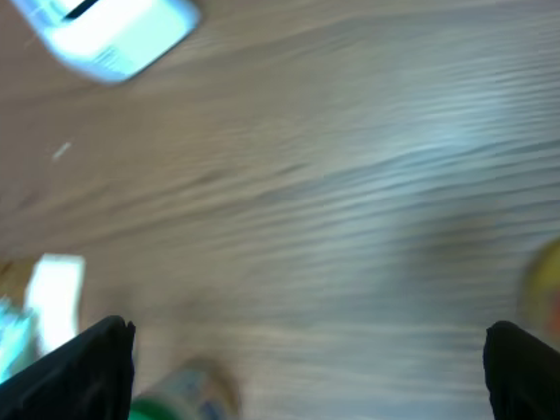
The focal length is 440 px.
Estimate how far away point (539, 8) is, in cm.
27.7
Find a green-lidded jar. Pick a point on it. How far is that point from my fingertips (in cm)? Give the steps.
Where the fingertips would meet: at (318, 341), depth: about 9.5 cm
Green-lidded jar: at (194, 399), depth: about 29.4 cm
Ahead = object depth - fingertip depth = 29.4 - 9.5 = 19.9 cm
Right of the fingertips: about -8.5 cm
Down from the fingertips: about 11.3 cm
Total distance = sqrt(ahead^2 + right^2 + down^2) = sqrt(19.9^2 + (-8.5)^2 + 11.3^2) = 24.4 cm
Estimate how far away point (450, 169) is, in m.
0.291
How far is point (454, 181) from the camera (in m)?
0.290
